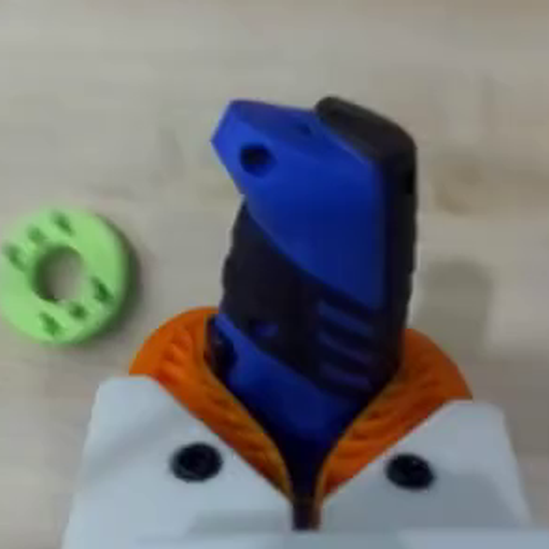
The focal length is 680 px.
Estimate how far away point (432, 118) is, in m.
0.433
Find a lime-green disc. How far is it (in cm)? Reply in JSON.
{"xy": [64, 320], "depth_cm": 42.8}
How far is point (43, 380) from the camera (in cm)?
44.7
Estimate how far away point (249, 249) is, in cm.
16.4
